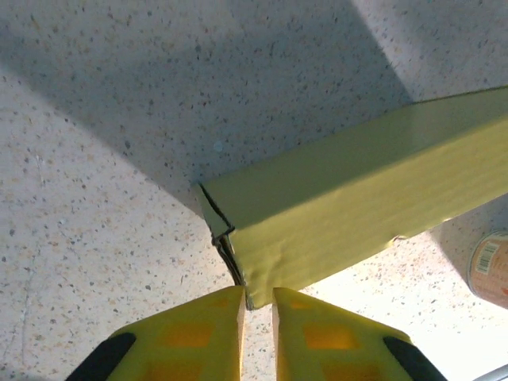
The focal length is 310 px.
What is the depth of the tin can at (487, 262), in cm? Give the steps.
Real size ≈ 6.0 cm
Edge pixels: (487, 235), (487, 300)
Size in pixels = 300 - 235 = 65 px
Distance from the camera = focal length * real size / size in pixels = 310 * 6.0 / 65 = 28.6 cm
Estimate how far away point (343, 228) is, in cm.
11.7
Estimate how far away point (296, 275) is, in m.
0.12
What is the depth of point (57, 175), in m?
0.21
